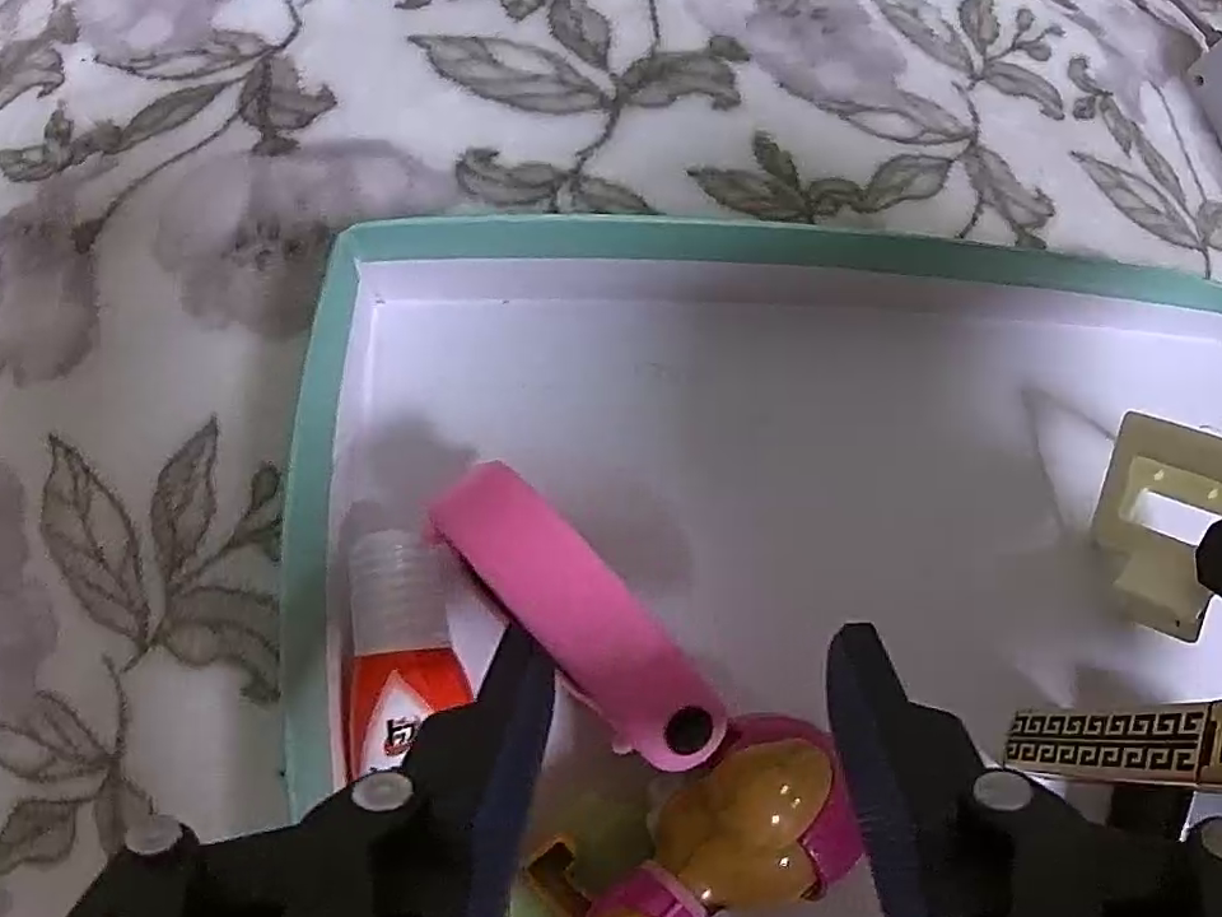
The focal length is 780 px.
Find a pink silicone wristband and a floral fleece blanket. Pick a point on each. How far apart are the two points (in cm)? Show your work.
Pink silicone wristband: at (507, 533), depth: about 11.6 cm
Floral fleece blanket: at (75, 112), depth: about 16.7 cm
Difference in the image plane: about 19.4 cm
Depth difference = 16.7 - 11.6 = 5.1 cm
Total distance = sqrt(difference in the image plane^2 + depth difference^2) = sqrt(19.4^2 + 5.1^2) = 20.1 cm
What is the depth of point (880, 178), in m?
0.21
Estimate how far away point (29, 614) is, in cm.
13.2
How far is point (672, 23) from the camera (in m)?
0.21
